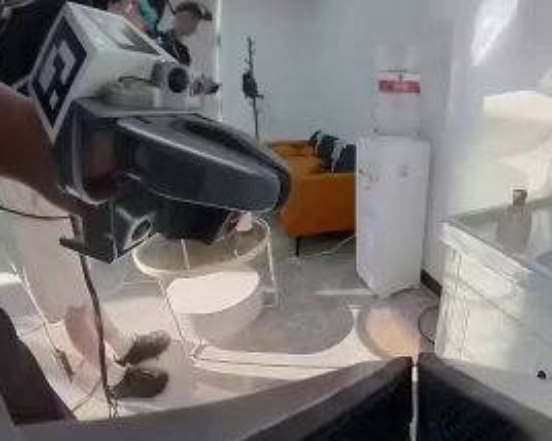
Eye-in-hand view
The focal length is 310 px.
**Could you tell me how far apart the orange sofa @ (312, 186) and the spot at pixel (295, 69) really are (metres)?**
Measured point to point, the orange sofa @ (312, 186) and the spot at pixel (295, 69) are 2.57 m apart.

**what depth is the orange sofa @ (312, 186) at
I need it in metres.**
The camera is separated from the orange sofa @ (312, 186) by 2.05 m.

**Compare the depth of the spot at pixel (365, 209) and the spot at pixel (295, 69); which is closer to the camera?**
Of the spot at pixel (365, 209) and the spot at pixel (295, 69), the camera is closer to the spot at pixel (365, 209).

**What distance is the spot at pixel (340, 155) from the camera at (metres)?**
The depth of the spot at pixel (340, 155) is 2.57 m.

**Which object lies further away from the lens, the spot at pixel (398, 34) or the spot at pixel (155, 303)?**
Between the spot at pixel (398, 34) and the spot at pixel (155, 303), the object deeper in the scene is the spot at pixel (155, 303).

